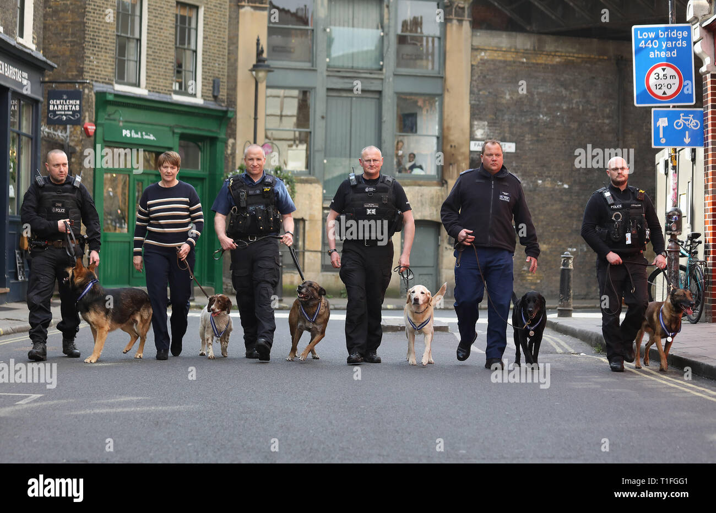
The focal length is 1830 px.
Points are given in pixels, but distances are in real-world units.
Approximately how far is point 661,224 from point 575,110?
14.4m

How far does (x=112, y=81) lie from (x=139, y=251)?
23512 mm

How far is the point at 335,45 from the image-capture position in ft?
165

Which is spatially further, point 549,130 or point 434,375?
point 549,130

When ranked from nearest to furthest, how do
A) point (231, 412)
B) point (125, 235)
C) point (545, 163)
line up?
point (231, 412), point (125, 235), point (545, 163)

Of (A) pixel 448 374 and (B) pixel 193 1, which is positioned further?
(B) pixel 193 1

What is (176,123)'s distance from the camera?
4497cm

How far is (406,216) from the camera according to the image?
18.8 metres

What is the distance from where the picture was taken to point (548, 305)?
47.7 metres

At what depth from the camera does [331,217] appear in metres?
18.7

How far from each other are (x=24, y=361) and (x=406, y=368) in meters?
3.79

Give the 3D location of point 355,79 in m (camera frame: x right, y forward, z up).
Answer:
(-0.07, 50.00, 4.84)

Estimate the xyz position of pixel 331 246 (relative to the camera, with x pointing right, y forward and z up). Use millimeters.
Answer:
(-264, 18078, 95)

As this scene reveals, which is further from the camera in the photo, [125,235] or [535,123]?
[535,123]

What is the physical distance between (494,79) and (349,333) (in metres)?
33.5

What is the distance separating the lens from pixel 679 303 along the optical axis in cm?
1811

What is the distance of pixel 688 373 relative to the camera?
1797cm

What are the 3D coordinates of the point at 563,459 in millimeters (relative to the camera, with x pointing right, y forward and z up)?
(1145, 10180, -1133)

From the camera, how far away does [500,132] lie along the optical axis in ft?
168

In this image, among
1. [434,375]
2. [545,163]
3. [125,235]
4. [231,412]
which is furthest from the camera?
[545,163]

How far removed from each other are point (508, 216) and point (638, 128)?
116 feet

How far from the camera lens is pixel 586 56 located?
2069 inches

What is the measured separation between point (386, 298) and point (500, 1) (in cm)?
1015
